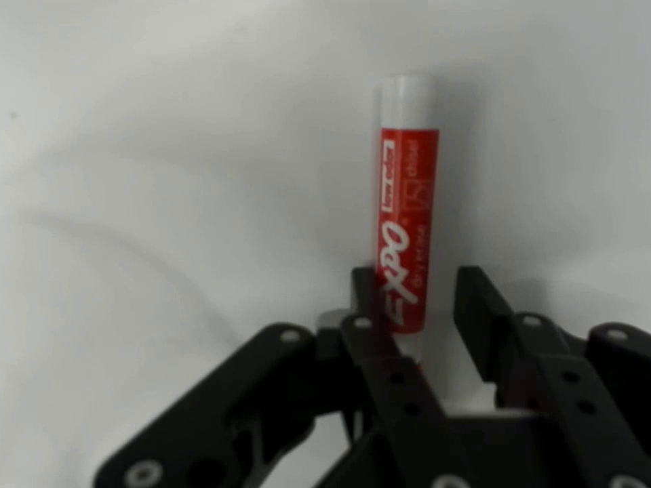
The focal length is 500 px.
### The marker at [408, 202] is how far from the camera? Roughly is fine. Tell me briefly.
Around 14 centimeters.

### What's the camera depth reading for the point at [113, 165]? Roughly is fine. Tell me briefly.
Its depth is about 17 centimeters.

